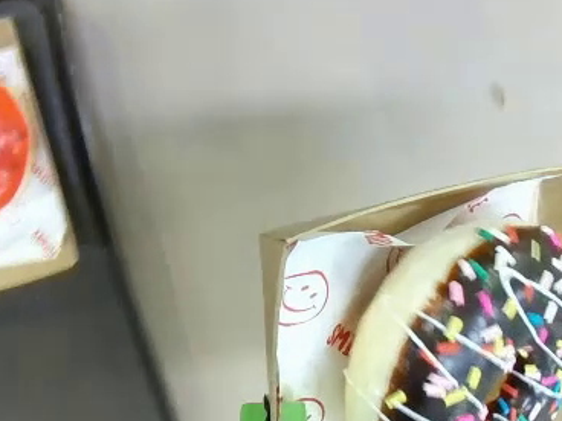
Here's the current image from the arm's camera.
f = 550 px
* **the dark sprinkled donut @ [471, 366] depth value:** 14 cm
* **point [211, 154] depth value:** 33 cm
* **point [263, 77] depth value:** 32 cm
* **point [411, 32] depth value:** 32 cm
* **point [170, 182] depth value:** 33 cm
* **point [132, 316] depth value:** 34 cm
